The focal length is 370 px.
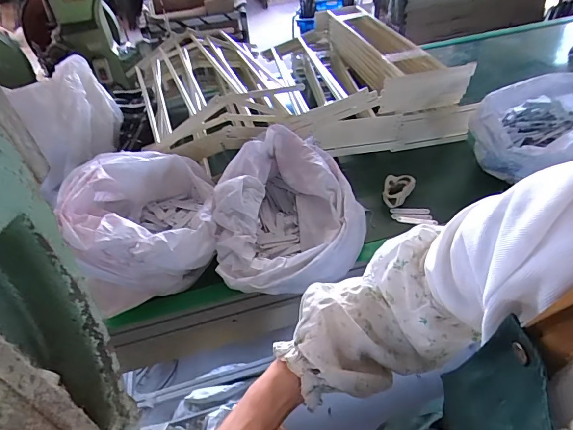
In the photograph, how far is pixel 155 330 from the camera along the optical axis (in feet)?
2.468

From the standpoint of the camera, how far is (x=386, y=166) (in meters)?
1.082

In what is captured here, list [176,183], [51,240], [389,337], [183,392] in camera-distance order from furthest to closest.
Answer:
[183,392]
[176,183]
[389,337]
[51,240]

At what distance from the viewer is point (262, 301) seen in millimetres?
782

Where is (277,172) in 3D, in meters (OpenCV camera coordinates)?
(-0.022, -0.108, 0.946)

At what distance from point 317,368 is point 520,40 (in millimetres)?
1882

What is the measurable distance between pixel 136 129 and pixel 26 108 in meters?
0.272

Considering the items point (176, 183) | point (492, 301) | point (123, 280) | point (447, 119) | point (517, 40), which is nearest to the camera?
point (492, 301)

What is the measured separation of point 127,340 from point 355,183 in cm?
68.7

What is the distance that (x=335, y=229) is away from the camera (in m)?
0.757

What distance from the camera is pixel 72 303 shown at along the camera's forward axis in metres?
0.203

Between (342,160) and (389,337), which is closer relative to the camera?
(389,337)

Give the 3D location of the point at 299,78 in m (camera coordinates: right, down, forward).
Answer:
(0.057, -0.575, 1.576)

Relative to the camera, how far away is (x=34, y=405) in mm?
142

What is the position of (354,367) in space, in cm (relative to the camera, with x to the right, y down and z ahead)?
(7.1, 15.9, 39.1)

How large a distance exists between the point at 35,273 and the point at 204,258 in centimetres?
53.8

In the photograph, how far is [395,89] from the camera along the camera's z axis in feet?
3.044

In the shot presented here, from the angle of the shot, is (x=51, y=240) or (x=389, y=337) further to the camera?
(x=389, y=337)

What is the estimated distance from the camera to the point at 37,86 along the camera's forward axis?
94.7 cm

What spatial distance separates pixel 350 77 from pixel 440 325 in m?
1.339

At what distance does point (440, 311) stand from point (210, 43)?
1399 mm

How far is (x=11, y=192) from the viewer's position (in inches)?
6.43

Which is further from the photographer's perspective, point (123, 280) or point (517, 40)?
point (517, 40)
